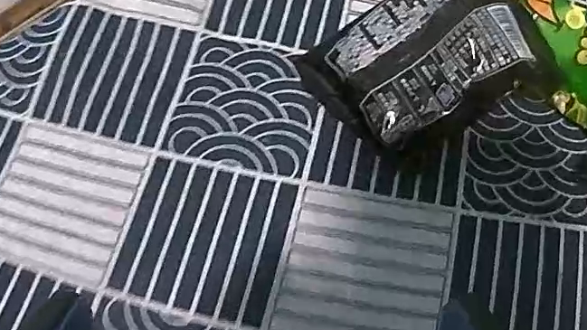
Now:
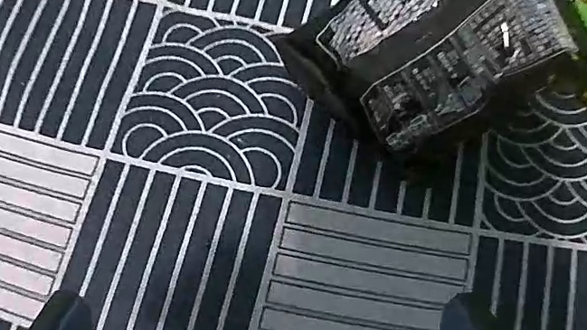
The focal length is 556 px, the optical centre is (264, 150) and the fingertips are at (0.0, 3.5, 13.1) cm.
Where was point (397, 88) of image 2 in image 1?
[389, 94]
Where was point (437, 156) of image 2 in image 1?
[425, 151]
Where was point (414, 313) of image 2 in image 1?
[407, 276]
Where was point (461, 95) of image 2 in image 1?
[439, 98]
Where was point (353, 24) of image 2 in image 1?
[354, 45]
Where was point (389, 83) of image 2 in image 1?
[382, 91]
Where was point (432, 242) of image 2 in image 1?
[422, 219]
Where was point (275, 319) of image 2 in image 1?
[293, 281]
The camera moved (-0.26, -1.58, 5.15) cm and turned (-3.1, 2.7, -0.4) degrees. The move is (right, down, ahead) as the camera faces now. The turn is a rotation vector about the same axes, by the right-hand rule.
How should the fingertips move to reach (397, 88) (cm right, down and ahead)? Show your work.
Same point in image 1: (389, 94)
Lens distortion: small
Without the rotation = (389, 94) rotated by (3.1, -2.7, 0.4) degrees = (363, 65)
Shift in x = 363 - 397 = -34 px
Pixels from centre = 363 - 264 = 99 px
Depth = (focal length * move right - pixels from centre * move ahead) / shift = (556 * (-0.26) - 99 * 5.15) / (-34) = (-144.56 - 509.85) / (-34) = -654.41 / (-34) = 19.2 cm
Right of the camera ≈ 4.8 cm
Down from the camera ≈ -2.2 cm
Offset = (right, down, depth) - fingertips = (4.8, -2.2, 19.2) - (0.0, 3.5, 13.1) = (4.8, -5.7, 6.1) cm
Between the fingers? no
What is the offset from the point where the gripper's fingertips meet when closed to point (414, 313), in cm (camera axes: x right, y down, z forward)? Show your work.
Same point in image 1: (407, 276)
Lens distortion: noticeable, but triangulation still works here
Without the rotation = (407, 276) rotated by (3.1, -2.7, 0.4) degrees = (377, 244)
Shift in y = 244 - 313 = -69 px
Pixels from centre = 244 - 150 = 94 px
Depth = (focal length * move down - pixels from centre * move ahead) / shift = (556 * (-1.58) - 94 * 5.15) / (-69) = (-878.48 - 484.1) / (-69) = -1362.58 / (-69) = 19.7 cm
Right of the camera ≈ 5.6 cm
Down from the camera ≈ 6.1 cm
Offset = (right, down, depth) - fingertips = (5.6, 6.1, 19.7) - (0.0, 3.5, 13.1) = (5.6, 2.6, 6.6) cm
Between the fingers? no
